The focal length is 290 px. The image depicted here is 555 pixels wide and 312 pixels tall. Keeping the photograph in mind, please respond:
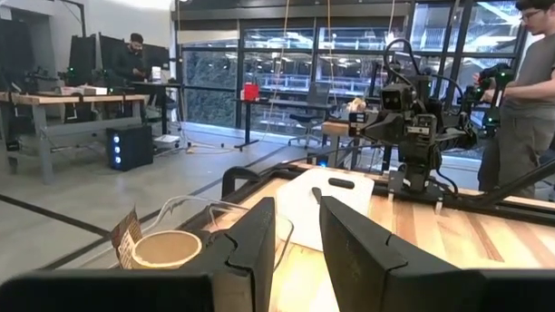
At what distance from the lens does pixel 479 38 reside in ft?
12.876

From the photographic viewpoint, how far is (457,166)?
3670 mm

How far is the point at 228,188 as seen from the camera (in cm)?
75.4

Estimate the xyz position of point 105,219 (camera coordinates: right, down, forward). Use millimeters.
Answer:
(-1349, 502, 2271)

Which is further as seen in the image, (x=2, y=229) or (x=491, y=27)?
(x=491, y=27)

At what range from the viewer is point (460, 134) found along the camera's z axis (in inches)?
31.70

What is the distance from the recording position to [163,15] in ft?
16.086

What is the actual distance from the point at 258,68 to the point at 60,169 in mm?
3218

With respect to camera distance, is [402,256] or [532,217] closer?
[402,256]

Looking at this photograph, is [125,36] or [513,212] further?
[125,36]

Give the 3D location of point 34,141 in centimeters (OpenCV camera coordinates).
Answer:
(-243.4, -14.0, 289.4)

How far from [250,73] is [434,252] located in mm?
4928

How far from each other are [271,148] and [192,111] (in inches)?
75.61

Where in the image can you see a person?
[527, 93]

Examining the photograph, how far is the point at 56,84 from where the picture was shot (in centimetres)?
318.5

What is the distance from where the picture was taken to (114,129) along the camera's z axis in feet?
10.932

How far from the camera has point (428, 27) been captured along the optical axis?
12.695ft

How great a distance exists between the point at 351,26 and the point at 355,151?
235.1cm
